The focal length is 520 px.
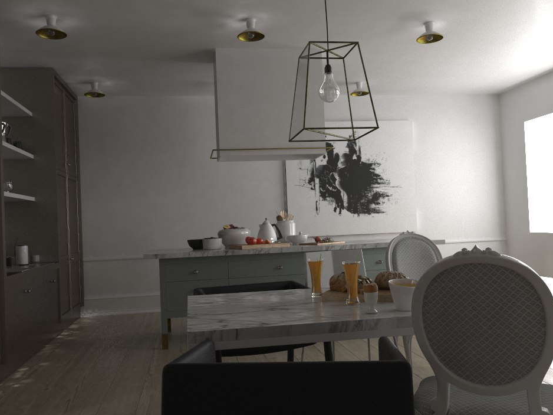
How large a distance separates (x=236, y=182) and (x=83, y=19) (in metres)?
2.66

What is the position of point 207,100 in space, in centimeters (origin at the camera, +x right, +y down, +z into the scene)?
(-78, -121, 588)

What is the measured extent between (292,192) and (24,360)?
3.29 m

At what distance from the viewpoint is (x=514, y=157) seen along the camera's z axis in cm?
621

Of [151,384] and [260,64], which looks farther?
[260,64]

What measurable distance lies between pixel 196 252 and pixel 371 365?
2831mm

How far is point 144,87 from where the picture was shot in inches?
212

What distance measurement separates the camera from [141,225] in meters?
5.71

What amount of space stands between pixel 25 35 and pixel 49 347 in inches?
94.5

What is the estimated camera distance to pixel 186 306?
12.9 feet

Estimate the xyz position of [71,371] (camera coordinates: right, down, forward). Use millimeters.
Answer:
(-1346, 1069, 3392)

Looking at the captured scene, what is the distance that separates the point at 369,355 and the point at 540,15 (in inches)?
112

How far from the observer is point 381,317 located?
1729 millimetres

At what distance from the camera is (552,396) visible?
4.90 feet

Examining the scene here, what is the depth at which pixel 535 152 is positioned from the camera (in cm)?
603

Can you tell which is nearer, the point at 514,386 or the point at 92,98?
the point at 514,386

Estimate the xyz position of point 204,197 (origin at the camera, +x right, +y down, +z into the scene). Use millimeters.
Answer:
(-808, -112, 5838)

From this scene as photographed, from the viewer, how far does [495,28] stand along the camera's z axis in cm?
416

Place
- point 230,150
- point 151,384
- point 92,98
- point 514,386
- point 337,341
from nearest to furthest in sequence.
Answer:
point 514,386
point 151,384
point 337,341
point 230,150
point 92,98

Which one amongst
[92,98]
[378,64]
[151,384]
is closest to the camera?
[151,384]

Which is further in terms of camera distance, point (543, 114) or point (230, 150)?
point (543, 114)

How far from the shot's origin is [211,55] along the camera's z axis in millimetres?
4492

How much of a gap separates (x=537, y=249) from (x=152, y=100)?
15.0ft
